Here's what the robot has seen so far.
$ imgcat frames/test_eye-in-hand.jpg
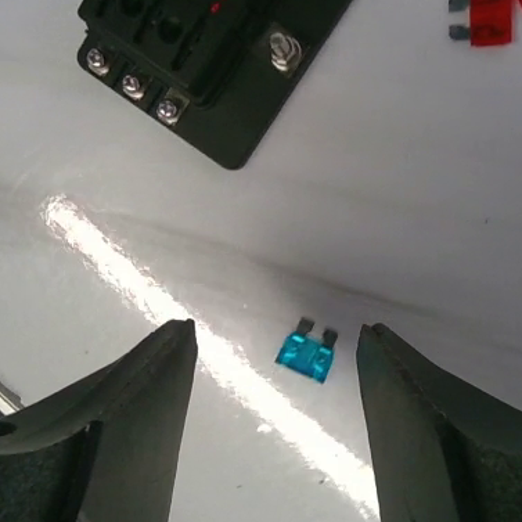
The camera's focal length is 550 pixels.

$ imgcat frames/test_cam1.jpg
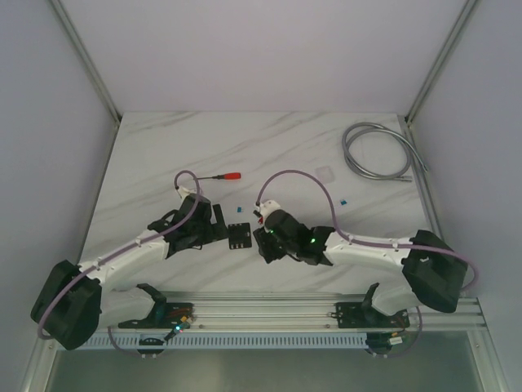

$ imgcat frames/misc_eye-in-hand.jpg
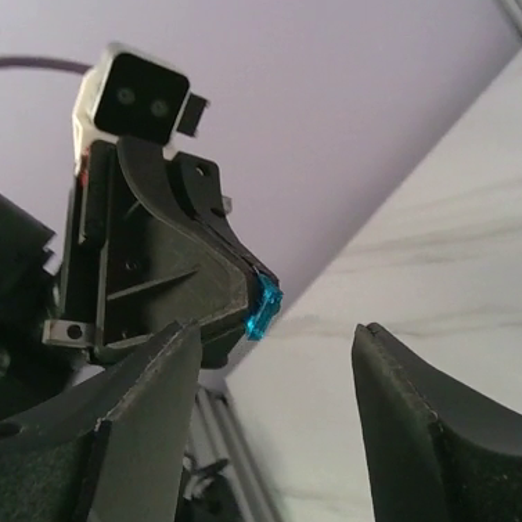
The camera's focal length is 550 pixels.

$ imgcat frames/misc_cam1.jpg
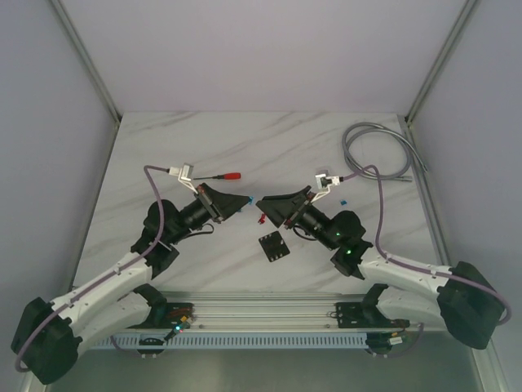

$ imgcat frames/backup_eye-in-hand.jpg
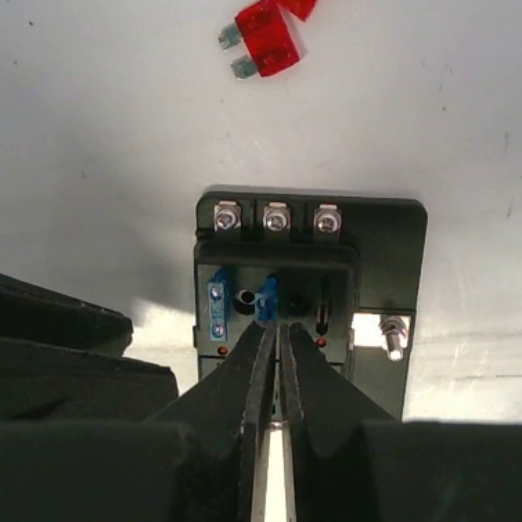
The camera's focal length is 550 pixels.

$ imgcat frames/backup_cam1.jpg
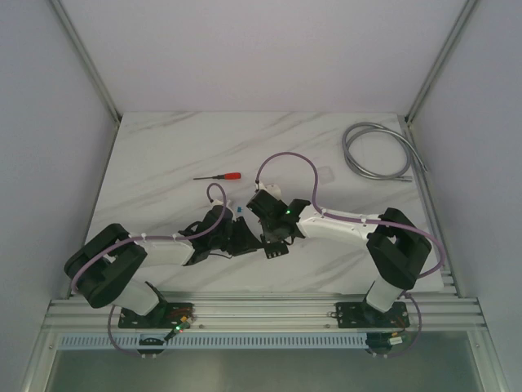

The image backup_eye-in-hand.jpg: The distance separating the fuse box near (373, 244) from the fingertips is 44 mm.
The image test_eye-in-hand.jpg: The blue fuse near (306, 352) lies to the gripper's right.
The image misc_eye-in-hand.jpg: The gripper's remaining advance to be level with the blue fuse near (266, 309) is 16 mm.
